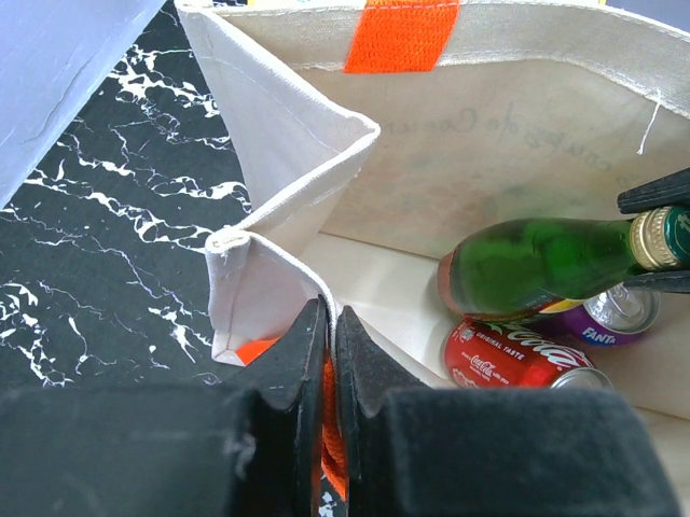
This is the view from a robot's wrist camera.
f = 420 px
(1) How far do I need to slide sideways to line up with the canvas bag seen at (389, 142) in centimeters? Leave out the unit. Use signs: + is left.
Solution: -3.1
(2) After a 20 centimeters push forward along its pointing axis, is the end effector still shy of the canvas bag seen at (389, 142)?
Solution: no
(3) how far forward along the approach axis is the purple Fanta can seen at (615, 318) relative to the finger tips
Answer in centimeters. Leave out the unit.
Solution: 6.3
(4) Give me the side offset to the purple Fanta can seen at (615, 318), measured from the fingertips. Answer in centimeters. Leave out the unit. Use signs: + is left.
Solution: -17.7
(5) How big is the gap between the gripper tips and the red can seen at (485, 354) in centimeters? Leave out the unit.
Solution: 19.0
